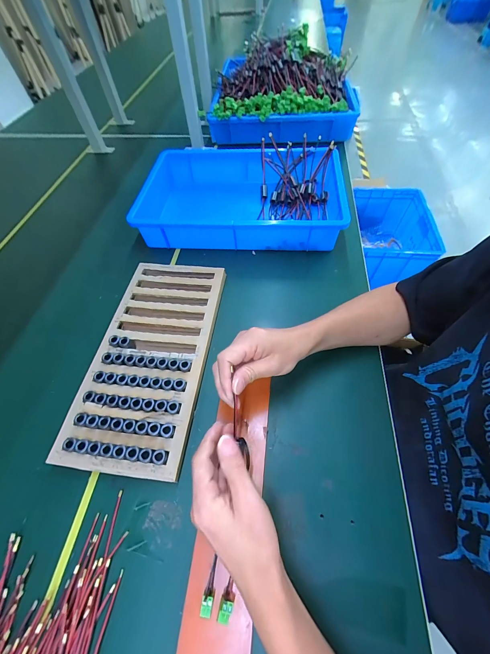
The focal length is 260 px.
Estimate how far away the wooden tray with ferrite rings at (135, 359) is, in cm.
42.9
